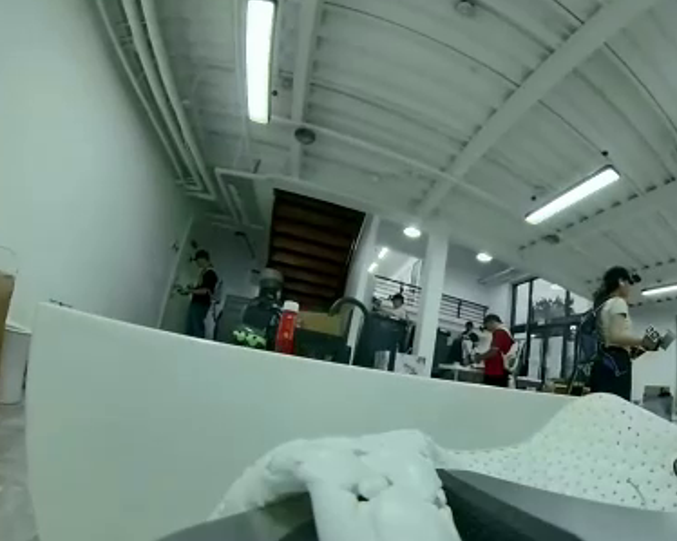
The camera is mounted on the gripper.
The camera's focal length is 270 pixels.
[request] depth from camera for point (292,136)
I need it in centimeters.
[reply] Point (292,136) has a depth from the camera of 313 centimeters.
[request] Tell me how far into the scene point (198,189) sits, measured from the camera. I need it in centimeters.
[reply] The z-distance from the camera to point (198,189) is 380 centimeters.
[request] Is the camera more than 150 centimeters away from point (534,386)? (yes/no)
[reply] Yes.
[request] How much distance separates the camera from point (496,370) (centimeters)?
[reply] The range from the camera to point (496,370) is 244 centimeters.
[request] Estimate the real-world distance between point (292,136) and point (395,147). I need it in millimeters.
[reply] Straight-line distance, point (292,136) to point (395,147): 1133 millimeters.
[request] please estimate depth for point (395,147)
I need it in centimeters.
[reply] The camera is separated from point (395,147) by 290 centimeters.
